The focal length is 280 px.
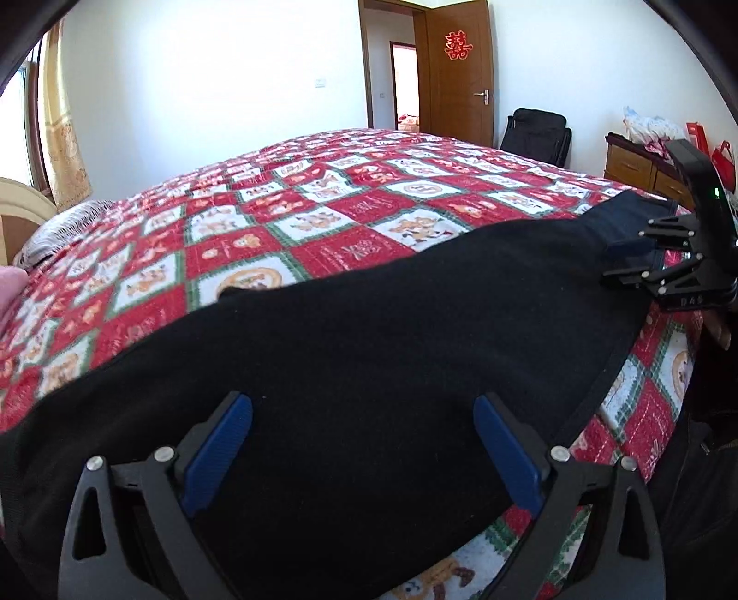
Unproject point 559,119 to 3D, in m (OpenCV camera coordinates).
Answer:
(1.540, -1.508, 1.363)

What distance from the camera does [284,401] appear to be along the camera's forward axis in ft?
0.363

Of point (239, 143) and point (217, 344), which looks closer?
point (217, 344)

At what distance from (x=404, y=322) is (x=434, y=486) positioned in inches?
3.18

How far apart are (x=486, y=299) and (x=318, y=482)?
0.434 feet

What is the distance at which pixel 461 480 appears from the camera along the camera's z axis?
0.091 metres

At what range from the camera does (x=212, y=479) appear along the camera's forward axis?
6.8 centimetres

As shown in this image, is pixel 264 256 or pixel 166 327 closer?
pixel 166 327

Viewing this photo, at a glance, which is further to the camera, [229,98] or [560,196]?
[229,98]

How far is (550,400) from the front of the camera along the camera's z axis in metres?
0.112

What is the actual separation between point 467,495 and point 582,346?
11.5cm

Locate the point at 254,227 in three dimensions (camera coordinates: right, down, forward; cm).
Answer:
(-12.3, -10.1, 30.2)

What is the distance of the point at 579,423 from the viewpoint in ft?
0.341

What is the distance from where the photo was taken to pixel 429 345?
134 millimetres

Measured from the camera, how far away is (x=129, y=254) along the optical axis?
301 mm

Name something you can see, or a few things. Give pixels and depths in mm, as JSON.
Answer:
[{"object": "pants", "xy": [369, 360], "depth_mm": 127}, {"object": "bed", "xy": [351, 217], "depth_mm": 304}]

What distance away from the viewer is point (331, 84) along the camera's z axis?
1.809 m

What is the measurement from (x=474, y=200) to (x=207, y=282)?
1.023ft
